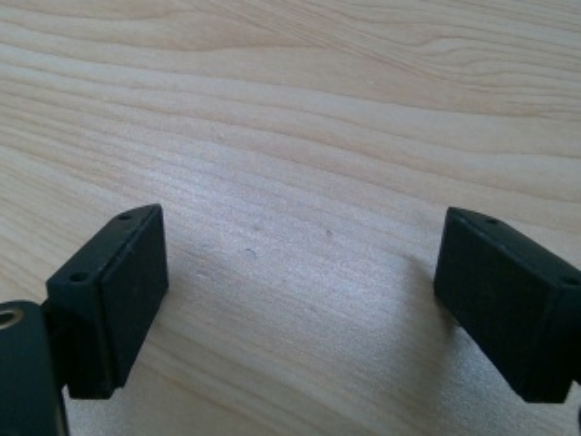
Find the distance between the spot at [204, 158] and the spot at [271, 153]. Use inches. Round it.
1 in
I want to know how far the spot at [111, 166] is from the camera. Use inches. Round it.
6 in
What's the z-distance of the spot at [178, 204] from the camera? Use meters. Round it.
0.15 m
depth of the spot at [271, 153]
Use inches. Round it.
7 in
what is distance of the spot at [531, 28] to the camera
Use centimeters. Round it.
21 cm
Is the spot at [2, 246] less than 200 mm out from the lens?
yes
